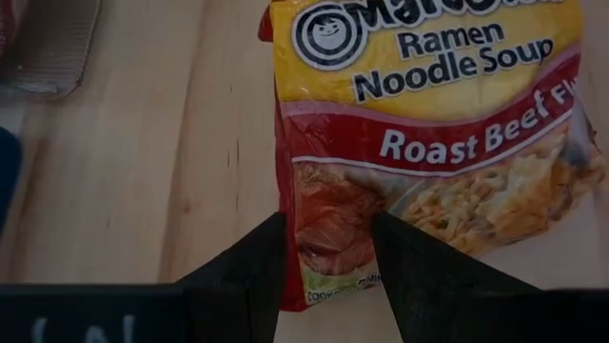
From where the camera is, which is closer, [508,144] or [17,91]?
[508,144]

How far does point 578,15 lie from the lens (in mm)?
106

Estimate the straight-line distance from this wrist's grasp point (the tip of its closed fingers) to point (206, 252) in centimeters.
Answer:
6.5

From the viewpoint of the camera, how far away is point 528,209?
104 millimetres

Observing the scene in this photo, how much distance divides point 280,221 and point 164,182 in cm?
8.1

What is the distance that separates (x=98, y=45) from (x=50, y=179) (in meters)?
0.077

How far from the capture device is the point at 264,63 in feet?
0.517

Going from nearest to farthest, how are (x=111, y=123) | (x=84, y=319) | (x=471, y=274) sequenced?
(x=84, y=319), (x=471, y=274), (x=111, y=123)

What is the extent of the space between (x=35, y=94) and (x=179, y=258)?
0.408 ft

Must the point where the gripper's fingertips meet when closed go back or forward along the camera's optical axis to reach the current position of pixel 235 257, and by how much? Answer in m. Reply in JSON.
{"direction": "back", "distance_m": 0.039}

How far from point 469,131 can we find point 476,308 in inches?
2.48

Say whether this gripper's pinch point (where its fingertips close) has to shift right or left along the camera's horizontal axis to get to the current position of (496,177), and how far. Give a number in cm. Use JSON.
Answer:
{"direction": "right", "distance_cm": 5.3}

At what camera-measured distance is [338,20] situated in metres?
0.095

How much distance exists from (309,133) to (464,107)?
0.167 feet

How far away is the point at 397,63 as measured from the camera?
0.310 feet

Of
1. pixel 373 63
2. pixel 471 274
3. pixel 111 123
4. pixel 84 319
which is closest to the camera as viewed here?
pixel 84 319

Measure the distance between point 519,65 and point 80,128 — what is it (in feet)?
0.648

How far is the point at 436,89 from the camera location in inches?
3.82

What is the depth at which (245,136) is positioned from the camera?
149 millimetres

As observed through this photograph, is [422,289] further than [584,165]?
No

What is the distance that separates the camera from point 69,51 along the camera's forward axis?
0.170 m

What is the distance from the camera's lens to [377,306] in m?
0.127

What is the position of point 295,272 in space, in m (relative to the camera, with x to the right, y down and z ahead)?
(-0.004, 0.031, 0.097)

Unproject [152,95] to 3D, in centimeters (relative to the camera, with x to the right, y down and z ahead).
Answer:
(-8.0, -4.1, 15.9)

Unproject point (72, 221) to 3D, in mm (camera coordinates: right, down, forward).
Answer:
(-113, 23, 147)

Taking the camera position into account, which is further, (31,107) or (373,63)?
(31,107)

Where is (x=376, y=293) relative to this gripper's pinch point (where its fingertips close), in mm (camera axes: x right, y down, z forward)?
(19, 31, 19)
